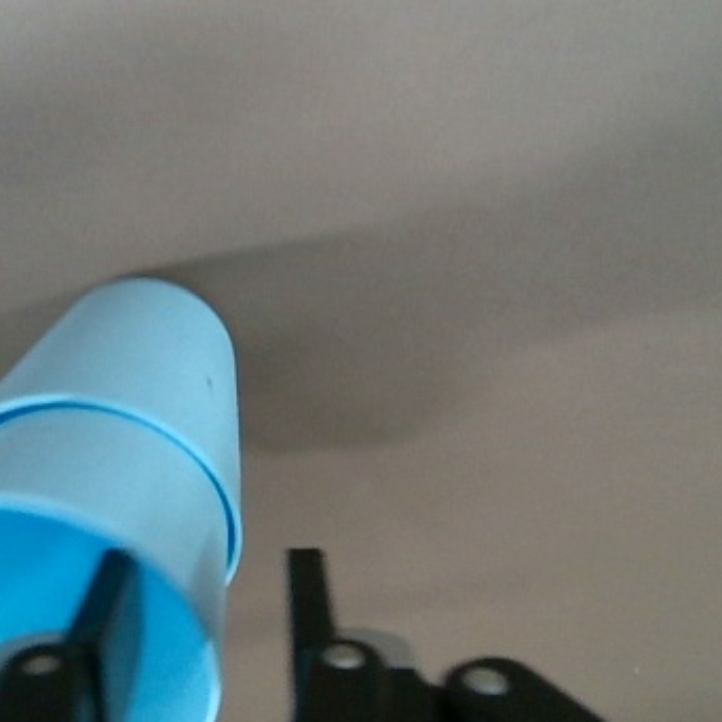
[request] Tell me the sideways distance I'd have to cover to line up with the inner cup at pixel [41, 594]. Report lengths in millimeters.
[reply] left: 43 mm
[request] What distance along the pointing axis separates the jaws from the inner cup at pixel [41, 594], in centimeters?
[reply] about 2.8 cm
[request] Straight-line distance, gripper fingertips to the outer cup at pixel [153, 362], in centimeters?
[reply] about 5.8 cm
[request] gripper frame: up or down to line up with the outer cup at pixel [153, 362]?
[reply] up
